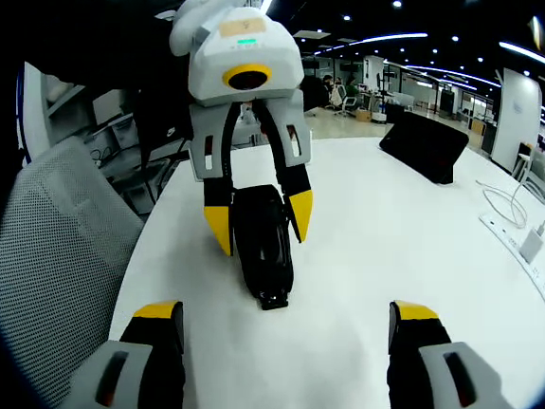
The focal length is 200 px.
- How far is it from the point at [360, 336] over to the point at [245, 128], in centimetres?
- It comes to 99.8 centimetres.
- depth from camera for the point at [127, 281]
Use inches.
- It's about 7.5 inches away.
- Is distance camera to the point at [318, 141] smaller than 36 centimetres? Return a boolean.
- False
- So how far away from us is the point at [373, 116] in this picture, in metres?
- About 3.850 metres from the camera.
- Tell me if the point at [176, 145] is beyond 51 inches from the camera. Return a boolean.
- False
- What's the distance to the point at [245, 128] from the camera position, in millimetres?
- 970 millimetres.
